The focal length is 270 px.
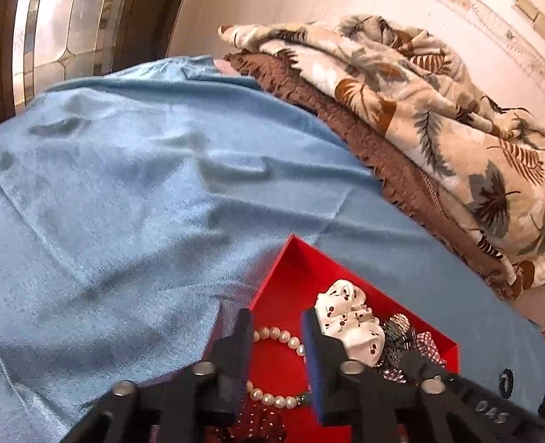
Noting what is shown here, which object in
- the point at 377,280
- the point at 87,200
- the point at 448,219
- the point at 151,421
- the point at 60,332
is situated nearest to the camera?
the point at 151,421

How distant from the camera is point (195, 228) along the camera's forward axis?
9.28 inches

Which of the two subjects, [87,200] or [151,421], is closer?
[151,421]

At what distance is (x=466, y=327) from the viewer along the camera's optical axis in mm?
308

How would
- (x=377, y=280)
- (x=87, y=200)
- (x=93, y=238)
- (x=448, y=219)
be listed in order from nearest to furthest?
(x=93, y=238) → (x=87, y=200) → (x=377, y=280) → (x=448, y=219)

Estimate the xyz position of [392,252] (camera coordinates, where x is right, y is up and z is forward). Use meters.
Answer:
(0.168, -0.040, 0.347)

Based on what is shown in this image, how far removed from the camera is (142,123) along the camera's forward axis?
0.32 m

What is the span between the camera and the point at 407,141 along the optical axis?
0.40m

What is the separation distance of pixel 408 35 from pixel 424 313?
65.9 cm

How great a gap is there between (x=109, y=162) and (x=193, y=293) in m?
0.17

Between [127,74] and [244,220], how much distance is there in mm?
397

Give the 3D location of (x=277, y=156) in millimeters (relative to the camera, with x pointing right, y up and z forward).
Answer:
(6, 93, 375)

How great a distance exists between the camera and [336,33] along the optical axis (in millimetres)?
505

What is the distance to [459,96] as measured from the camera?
42.8 centimetres

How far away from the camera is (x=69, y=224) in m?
0.19

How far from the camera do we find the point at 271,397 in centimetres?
15.5

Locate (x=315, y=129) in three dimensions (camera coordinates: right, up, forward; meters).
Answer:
(0.075, 0.165, 0.455)

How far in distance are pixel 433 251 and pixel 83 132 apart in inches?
22.25

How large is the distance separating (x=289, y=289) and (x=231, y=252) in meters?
0.06

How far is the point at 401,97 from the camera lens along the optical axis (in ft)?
1.37

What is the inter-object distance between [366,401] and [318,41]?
0.59 meters

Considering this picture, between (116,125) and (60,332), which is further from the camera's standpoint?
(116,125)
